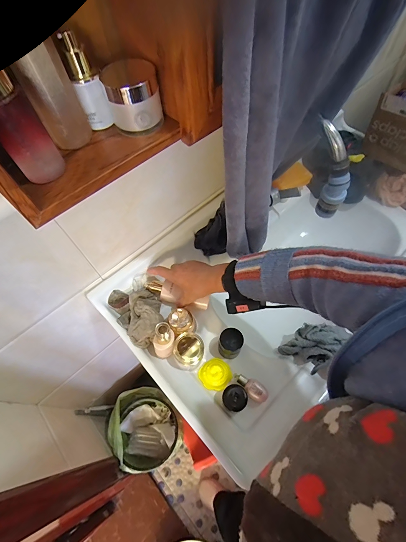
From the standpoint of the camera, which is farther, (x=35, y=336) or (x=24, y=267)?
(x=35, y=336)

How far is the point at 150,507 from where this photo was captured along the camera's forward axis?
3.449 ft

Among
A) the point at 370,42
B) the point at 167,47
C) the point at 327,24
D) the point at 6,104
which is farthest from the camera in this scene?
the point at 370,42

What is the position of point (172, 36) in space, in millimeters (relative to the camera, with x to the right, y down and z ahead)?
(-28, -216, 254)

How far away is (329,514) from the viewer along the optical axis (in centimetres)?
17.9

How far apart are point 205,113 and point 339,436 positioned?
13.45 inches

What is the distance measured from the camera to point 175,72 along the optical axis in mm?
278

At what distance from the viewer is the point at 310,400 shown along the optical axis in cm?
54.5

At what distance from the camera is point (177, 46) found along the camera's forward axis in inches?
10.05

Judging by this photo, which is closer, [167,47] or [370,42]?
[167,47]

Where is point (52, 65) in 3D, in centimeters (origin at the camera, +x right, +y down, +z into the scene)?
(-14.0, -19.0, 25.5)

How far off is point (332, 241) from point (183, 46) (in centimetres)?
75.6

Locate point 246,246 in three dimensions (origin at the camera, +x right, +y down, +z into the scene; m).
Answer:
(0.095, -0.053, 0.603)

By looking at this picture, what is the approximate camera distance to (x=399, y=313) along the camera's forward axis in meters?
0.186

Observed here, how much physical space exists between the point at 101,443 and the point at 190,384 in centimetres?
61.3

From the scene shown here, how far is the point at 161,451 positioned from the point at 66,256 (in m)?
0.816

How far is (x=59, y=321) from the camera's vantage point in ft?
1.962

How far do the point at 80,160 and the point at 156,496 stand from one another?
4.114ft

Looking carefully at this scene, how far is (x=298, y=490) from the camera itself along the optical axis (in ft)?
0.681

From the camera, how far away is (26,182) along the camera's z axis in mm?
295

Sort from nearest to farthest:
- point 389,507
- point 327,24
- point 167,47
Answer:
point 389,507, point 167,47, point 327,24

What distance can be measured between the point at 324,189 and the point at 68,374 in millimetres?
748

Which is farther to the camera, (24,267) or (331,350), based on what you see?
(331,350)
